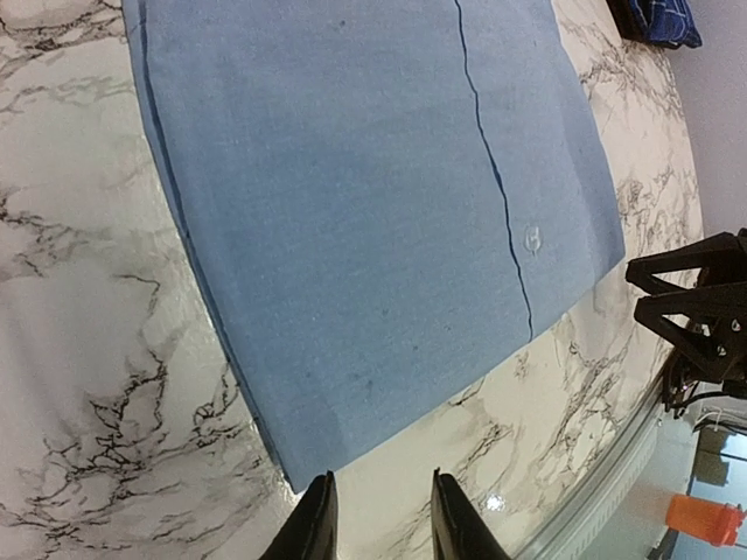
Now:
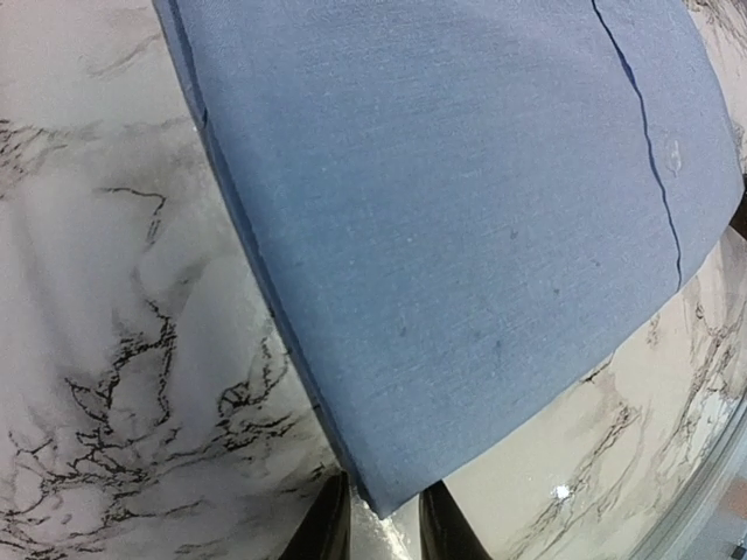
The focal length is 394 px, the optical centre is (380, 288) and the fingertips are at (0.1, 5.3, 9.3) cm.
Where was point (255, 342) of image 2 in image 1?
[217, 377]
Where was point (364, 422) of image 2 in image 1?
[284, 428]
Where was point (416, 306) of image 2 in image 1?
[316, 359]
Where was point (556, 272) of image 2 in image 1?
[415, 335]
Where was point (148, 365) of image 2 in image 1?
[148, 392]
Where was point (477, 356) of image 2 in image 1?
[355, 389]
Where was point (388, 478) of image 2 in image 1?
[299, 464]
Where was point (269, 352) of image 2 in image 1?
[226, 384]
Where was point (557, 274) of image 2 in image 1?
[416, 336]
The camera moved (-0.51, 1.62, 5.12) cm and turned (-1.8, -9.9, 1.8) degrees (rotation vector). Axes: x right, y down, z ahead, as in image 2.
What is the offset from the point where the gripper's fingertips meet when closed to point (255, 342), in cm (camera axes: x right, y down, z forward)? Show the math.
Same point in image 1: (217, 377)
Lens distortion: too large to triangulate
Depth by eye ≈ 8.5 cm
Right of the camera = (x - centre x) * depth / focal length = (255 - 380) * 8.5 / 394 = -2.7 cm
Down from the camera = (y - centre y) * depth / focal length = (342 - 288) * 8.5 / 394 = 1.2 cm
Offset = (right, down, depth) - fingertips = (-2.7, 1.2, 8.5) - (0.1, 5.3, 9.3) = (-2.8, -4.1, -0.8) cm
Between the fingers? no
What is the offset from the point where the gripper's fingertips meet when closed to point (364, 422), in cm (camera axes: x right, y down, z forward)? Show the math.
Same point in image 1: (284, 428)
Lens distortion: small
Corrected for the turn = (284, 428) rotated by (1.8, 9.9, -1.8) degrees = (359, 413)
Shift in y = 413 - 422 = -9 px, too small to triangulate
Depth by eye ≈ 9.7 cm
Right of the camera = (x - centre x) * depth / focal length = (364 - 380) * 9.7 / 394 = -0.4 cm
Down from the camera = (y - centre y) * depth / focal length = (422 - 288) * 9.7 / 394 = 3.3 cm
Offset = (right, down, depth) - fingertips = (-0.4, 3.3, 9.7) - (0.1, 5.3, 9.3) = (-0.5, -2.0, 0.4) cm
Between the fingers? maybe
